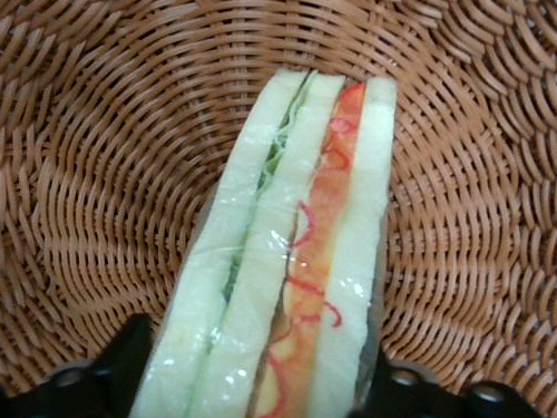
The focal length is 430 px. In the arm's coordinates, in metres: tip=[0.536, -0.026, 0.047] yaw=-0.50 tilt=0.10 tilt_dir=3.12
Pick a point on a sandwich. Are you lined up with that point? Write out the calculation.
Sandwich: at (284, 274)
Spot straight below the gripper: (264, 290)
Gap right in the image ≈ 0.016 m
Gap up in the image ≈ 0.040 m
Image right, in the arm's axes = (cos(yaw), sin(yaw)) = (cos(-0.50), sin(-0.50)) = (0.878, -0.479)
Image up, in the arm's axes = (-sin(yaw), cos(yaw)) = (0.479, 0.878)
Move = gap right × image right + gap up × image up = 0.016 × (0.878, -0.479) + 0.040 × (0.479, 0.878) = (0.033, 0.027) m
Target = tip + move = (0.536, -0.026) + (0.033, 0.027) = (0.569, 0.001) m
Length of the move = √(0.033² + 0.027²) = 0.043 m
Lined up (within 0.02 m)? 0.043 ≥ 0.02, so no
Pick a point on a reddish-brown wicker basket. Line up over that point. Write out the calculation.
Reddish-brown wicker basket: at (61, 138)
Spot straight below the gripper: (264, 290)
Gap right in the image ≈ -0.089 m
Gap up in the image ≈ 0.069 m
Image right, in the arm's axes = (cos(yaw), sin(yaw)) = (cos(-0.50), sin(-0.50)) = (0.878, -0.479)
Image up, in the arm's axes = (-sin(yaw), cos(yaw)) = (0.479, 0.878)
Move = gap right × image right + gap up × image up = -0.089 × (0.878, -0.479) + 0.069 × (0.479, 0.878) = (-0.045, 0.103) m
Target = tip + move = (0.536, -0.026) + (-0.045, 0.103) = (0.491, 0.077) m
Length of the move = √((-0.045)² + 0.103²) = 0.112 m
Lined up already (within 0.02 m)? 0.112 ≥ 0.02, so no
